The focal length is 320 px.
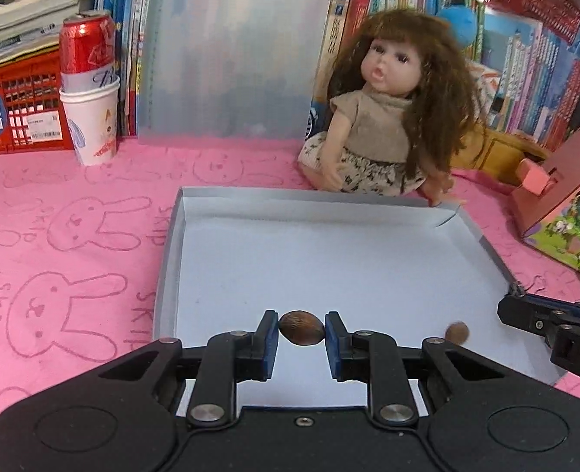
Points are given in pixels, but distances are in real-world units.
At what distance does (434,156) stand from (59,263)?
0.403 metres

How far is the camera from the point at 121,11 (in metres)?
0.284

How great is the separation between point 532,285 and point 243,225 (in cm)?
34.0

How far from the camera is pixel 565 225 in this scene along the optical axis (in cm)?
32.8

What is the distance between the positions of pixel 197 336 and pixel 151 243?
0.337 ft

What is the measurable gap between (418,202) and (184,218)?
0.237 m

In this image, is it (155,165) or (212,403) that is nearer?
(212,403)

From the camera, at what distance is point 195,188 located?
10.73 inches

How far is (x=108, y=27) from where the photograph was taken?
0.244 metres

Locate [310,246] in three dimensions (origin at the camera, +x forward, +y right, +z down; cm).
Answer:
(28.6, 1.8, 0.9)

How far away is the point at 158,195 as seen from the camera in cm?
31.4

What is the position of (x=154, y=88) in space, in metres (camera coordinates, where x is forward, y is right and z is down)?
(0.361, -0.177, -0.190)

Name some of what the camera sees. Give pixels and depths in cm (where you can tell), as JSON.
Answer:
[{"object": "white paper cup", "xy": [91, 126], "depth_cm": 30.4}, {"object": "pink rabbit-print cloth", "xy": [68, 245], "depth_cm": 23.8}, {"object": "red basket", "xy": [3, 106]}, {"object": "red can", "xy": [87, 43], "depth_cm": 23.7}]

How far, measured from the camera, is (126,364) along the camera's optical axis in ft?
0.254

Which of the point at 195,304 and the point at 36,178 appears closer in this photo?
the point at 195,304

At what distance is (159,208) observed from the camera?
0.977 ft

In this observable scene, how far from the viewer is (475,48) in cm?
41.5

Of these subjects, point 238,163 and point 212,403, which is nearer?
point 212,403
